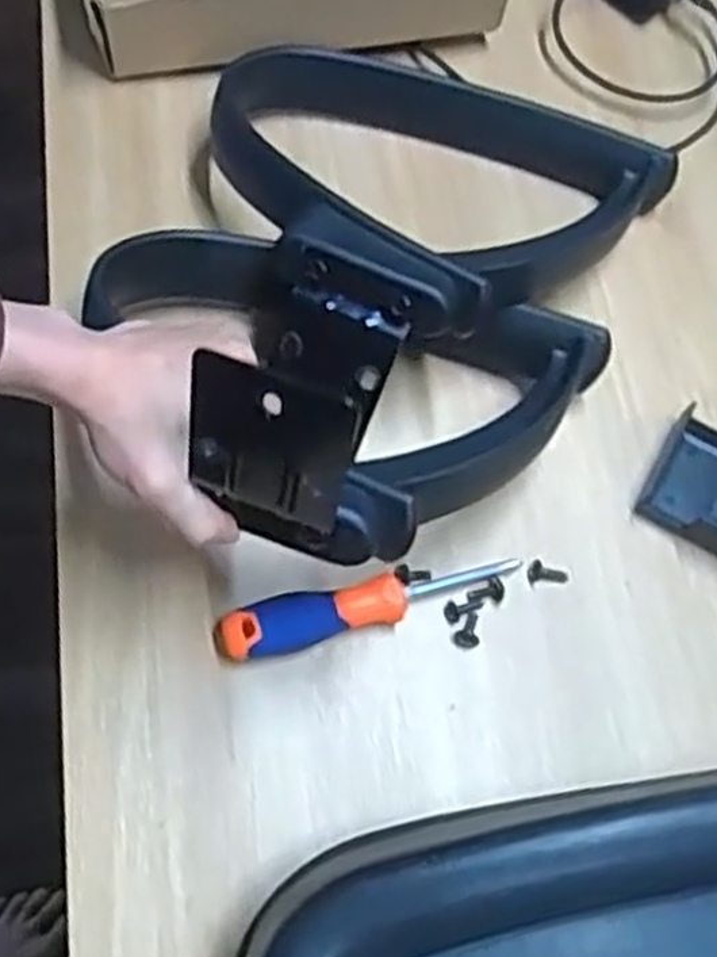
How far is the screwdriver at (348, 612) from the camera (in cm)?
60.2
